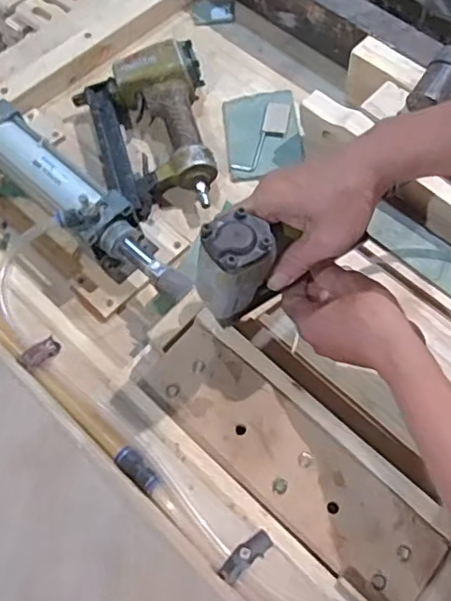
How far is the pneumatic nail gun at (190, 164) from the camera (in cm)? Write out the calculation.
Opposite edges: (147, 46), (207, 207)
Actual size ≈ 20.7 cm
Size in the image = sqrt((207 - 147)^2 + (207 - 46)^2) = 172 px
Focal length ≈ 570 px
Distance from the camera = focal length * actual size / size in the image = 570 * 20.7 / 172 = 68.6 cm
